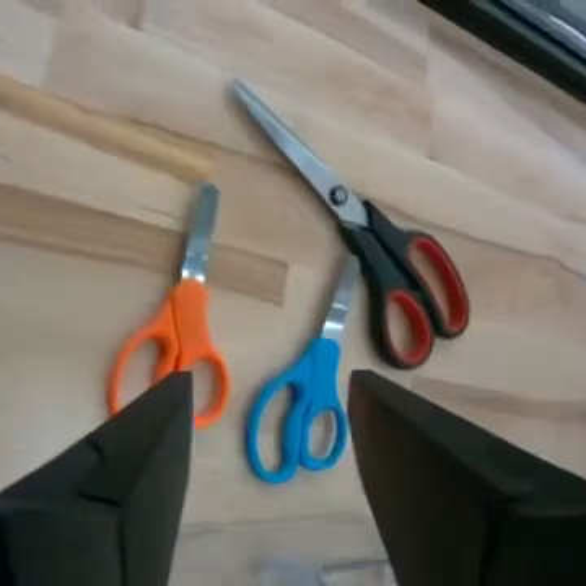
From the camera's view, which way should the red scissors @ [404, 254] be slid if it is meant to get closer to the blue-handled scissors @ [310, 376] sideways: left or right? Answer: left
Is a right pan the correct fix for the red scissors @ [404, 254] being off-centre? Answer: yes
